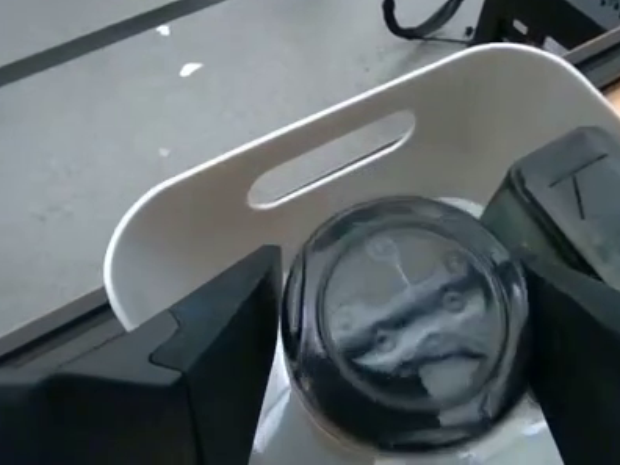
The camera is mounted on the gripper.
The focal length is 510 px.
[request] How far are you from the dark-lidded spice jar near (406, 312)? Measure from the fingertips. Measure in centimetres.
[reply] 3.1 centimetres.
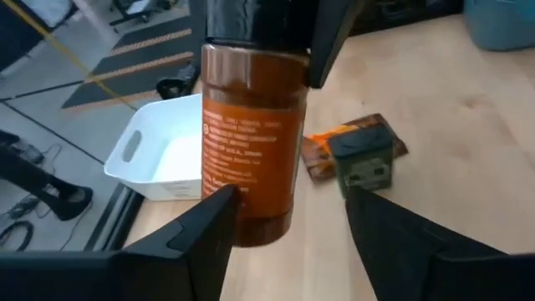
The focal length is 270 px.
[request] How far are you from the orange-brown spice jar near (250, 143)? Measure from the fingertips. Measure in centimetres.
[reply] 3.0 centimetres.
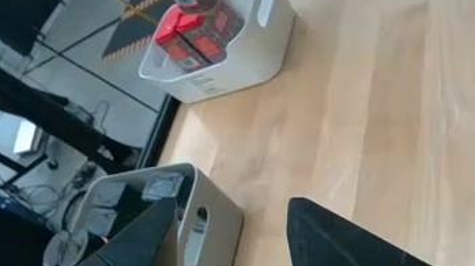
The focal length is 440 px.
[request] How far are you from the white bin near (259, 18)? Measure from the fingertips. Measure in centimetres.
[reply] 44.4 centimetres.
